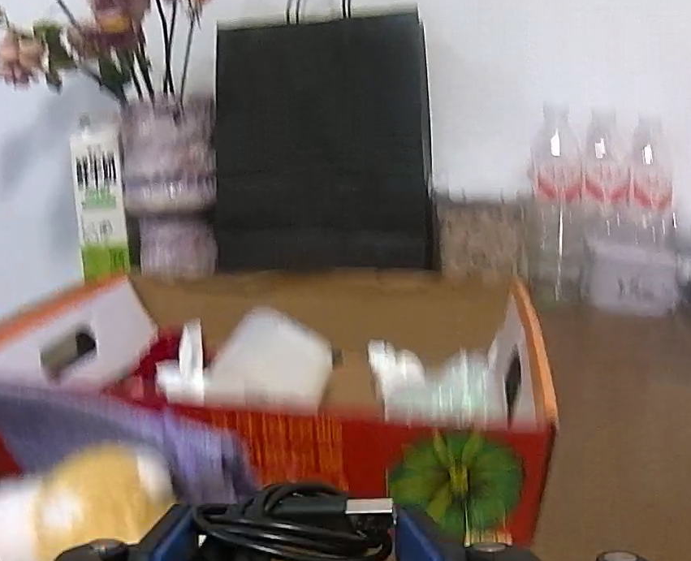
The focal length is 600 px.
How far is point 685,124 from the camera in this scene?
26.96 inches

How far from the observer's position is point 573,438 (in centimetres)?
35.8

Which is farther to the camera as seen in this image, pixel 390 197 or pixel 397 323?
pixel 390 197

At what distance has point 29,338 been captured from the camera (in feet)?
1.209

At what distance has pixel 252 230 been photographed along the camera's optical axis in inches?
28.73

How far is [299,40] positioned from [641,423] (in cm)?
54.3

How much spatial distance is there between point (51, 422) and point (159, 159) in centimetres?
54.0

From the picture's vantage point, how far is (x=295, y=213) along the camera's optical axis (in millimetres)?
714

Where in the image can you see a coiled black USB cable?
(291, 524)

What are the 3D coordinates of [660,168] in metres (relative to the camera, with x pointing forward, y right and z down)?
(0.676, 0.392, -0.152)

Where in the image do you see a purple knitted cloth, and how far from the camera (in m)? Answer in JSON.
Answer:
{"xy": [142, 433], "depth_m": 0.220}

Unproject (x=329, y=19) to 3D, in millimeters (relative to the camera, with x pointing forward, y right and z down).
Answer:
(659, -14, -306)

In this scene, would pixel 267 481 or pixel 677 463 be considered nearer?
pixel 267 481

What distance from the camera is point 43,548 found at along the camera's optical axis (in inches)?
6.70

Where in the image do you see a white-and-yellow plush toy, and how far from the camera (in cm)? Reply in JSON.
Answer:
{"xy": [85, 504], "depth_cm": 18.4}

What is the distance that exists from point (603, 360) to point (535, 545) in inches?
10.72

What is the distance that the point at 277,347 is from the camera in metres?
0.376

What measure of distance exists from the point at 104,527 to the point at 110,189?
2.235ft

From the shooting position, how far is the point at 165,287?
501 millimetres

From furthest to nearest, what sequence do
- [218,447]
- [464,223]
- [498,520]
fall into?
1. [464,223]
2. [498,520]
3. [218,447]
